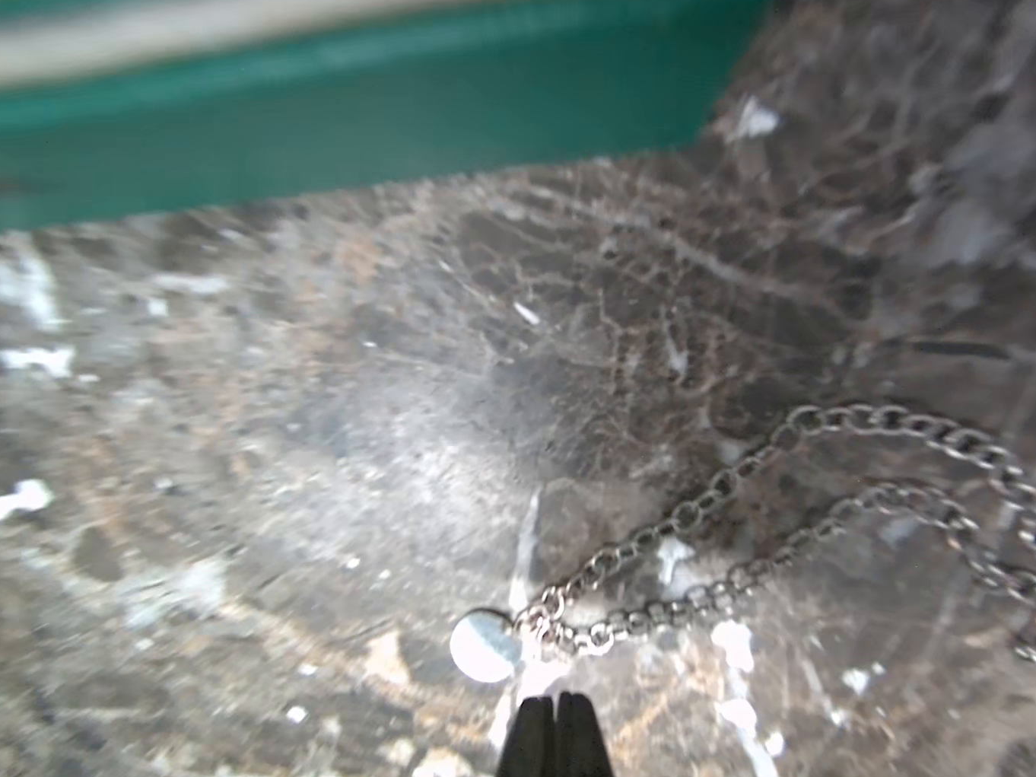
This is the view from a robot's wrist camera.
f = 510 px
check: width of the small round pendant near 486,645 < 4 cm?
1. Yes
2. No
1
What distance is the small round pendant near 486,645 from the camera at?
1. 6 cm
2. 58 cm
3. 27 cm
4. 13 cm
4
